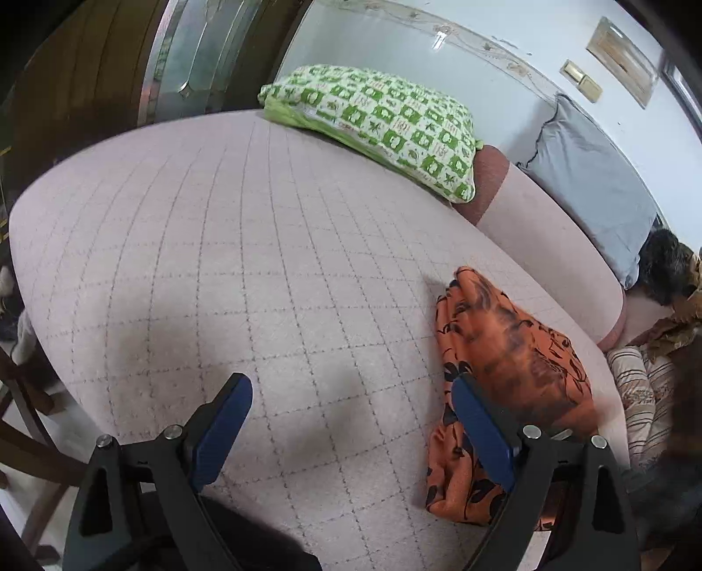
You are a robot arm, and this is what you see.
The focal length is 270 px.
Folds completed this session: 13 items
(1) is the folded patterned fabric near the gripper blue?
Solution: No, it's orange with dark markings.
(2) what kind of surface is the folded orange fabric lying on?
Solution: It's on a pale pinkish padded surface with a stitched grid pattern.
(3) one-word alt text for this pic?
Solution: Bedding
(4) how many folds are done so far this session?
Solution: 13 items
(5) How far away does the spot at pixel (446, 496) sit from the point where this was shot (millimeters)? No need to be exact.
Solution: about 131 millimetres
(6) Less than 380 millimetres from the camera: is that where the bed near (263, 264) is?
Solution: yes
